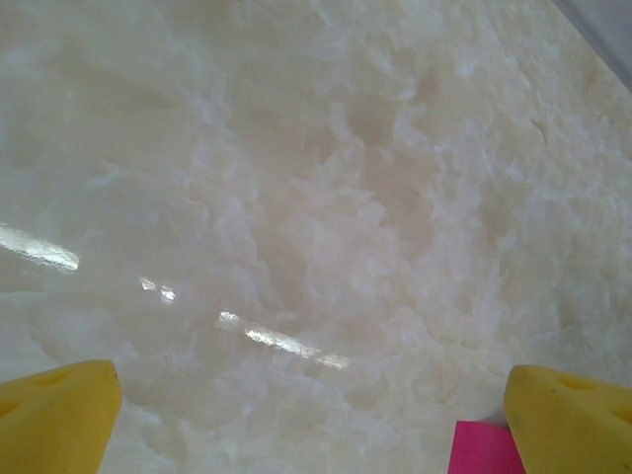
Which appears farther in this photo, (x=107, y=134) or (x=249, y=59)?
(x=249, y=59)

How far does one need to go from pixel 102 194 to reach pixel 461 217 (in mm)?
233

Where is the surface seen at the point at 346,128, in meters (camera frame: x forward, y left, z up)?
(0.240, -0.022, 0.069)

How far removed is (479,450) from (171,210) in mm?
272

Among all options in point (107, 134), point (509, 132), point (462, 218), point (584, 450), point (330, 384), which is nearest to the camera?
point (584, 450)

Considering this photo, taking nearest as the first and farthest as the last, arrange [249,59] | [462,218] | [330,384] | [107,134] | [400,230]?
[107,134], [249,59], [330,384], [400,230], [462,218]

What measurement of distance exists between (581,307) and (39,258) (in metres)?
0.42

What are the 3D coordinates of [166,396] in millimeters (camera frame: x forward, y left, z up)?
(194, 72, -78)

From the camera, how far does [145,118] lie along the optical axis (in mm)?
187

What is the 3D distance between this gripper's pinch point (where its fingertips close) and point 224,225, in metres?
0.13

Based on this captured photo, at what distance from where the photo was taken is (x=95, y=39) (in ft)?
0.58

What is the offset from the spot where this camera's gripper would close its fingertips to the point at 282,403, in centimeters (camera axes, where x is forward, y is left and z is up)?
(12.9, 1.6, -6.0)

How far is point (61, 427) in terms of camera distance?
7.4 cm

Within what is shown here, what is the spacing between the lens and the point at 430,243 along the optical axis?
0.27m

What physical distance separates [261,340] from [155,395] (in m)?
0.06

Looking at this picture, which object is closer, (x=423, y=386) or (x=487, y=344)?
(x=423, y=386)

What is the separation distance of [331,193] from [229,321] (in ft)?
0.31

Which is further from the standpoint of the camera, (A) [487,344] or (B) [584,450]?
(A) [487,344]

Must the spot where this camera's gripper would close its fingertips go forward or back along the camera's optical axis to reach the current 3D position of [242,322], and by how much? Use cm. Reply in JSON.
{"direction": "forward", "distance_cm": 11.8}

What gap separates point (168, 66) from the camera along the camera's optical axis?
0.19 m

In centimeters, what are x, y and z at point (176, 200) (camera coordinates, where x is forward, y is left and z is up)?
(19.4, 6.7, 2.0)

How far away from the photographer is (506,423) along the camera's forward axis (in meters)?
0.31

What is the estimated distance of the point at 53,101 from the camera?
6.70 inches

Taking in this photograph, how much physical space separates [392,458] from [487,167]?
0.729 feet

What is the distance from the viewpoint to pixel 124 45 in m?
0.18

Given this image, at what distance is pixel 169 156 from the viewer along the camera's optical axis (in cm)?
19.3

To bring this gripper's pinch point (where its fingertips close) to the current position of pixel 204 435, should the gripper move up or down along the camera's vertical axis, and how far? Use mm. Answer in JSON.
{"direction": "down", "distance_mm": 69}
